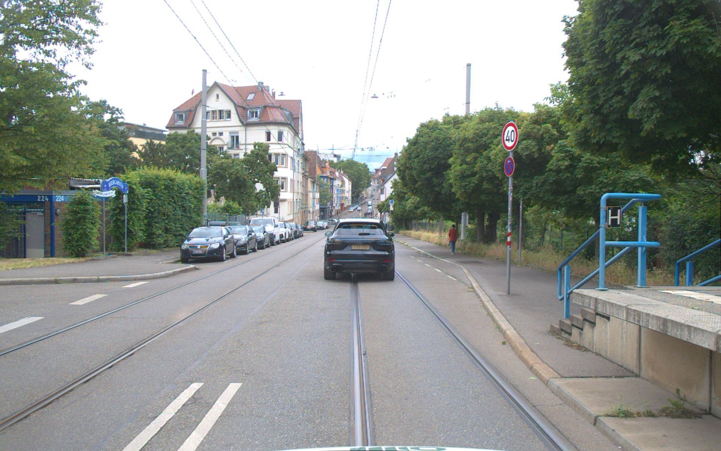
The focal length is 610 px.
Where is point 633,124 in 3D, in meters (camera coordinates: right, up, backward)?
(4.57, 1.58, -10.36)

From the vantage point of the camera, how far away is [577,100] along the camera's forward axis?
10661 millimetres

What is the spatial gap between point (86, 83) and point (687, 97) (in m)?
18.0

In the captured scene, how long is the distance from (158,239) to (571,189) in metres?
20.1

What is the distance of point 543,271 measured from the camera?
20502 millimetres

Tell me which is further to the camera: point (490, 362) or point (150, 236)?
point (150, 236)

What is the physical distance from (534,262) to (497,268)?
1942mm

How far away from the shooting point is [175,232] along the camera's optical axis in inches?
1259

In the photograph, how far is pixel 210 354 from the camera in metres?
7.27

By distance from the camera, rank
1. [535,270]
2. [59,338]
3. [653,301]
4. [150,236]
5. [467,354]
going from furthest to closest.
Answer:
[150,236] > [535,270] > [59,338] > [467,354] > [653,301]

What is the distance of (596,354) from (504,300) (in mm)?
5271

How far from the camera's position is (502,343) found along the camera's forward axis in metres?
8.24

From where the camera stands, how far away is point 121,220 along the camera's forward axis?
25.8m

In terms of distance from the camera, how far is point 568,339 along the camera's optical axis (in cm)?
809

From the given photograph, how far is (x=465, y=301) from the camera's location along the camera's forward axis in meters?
12.7

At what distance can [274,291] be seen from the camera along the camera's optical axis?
14153 millimetres

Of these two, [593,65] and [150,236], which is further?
[150,236]

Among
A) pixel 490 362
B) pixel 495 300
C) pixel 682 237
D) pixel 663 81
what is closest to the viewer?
pixel 490 362

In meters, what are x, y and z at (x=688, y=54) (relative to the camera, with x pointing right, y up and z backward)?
(4.41, 2.18, -8.30)

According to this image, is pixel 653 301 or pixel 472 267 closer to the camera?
pixel 653 301

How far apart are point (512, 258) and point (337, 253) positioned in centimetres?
1229

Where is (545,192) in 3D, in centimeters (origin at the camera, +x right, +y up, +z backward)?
(522, 82, -1766)

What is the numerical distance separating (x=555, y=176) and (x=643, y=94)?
26.5 feet
